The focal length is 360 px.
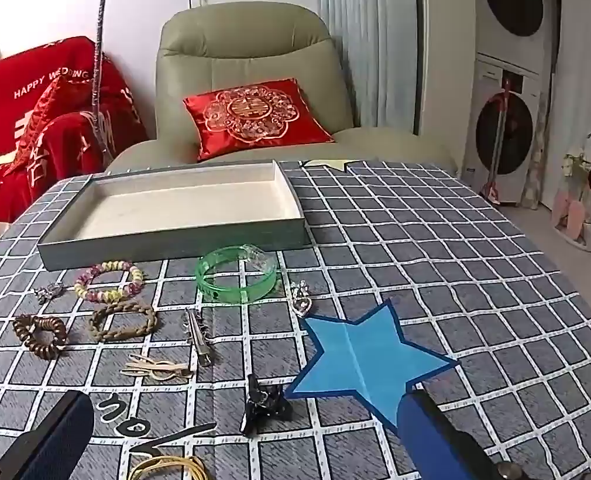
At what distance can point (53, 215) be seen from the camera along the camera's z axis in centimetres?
45.5

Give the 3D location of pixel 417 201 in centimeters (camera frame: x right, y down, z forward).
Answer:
(18.1, -6.0, 51.2)

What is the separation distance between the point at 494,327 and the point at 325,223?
228 millimetres

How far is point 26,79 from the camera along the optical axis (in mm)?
1225

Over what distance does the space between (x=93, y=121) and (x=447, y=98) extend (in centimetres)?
129.1

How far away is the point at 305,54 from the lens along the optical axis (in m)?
1.366

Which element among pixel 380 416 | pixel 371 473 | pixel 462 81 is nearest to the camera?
pixel 371 473

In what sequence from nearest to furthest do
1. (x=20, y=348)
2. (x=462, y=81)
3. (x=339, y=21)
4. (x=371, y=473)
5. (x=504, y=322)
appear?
(x=371, y=473) → (x=20, y=348) → (x=504, y=322) → (x=462, y=81) → (x=339, y=21)

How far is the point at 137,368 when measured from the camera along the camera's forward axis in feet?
0.746

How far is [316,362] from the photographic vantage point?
0.803 feet

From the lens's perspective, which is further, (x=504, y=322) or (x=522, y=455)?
(x=504, y=322)

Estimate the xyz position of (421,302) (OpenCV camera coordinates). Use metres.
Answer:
(0.114, 0.053, 0.309)

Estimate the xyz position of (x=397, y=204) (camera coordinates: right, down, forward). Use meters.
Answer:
(0.144, -0.052, 0.495)

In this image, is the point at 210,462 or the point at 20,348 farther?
the point at 20,348

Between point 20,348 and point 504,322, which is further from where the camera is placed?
point 504,322

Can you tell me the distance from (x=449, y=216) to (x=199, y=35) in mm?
1253

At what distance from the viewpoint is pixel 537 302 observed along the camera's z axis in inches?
12.39

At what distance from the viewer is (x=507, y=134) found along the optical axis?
5.691ft

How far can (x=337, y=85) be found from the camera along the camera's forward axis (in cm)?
141.3

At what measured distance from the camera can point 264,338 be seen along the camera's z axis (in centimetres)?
26.3

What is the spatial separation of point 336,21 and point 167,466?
181.3 centimetres

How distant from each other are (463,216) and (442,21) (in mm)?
1090

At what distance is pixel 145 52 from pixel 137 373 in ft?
6.006
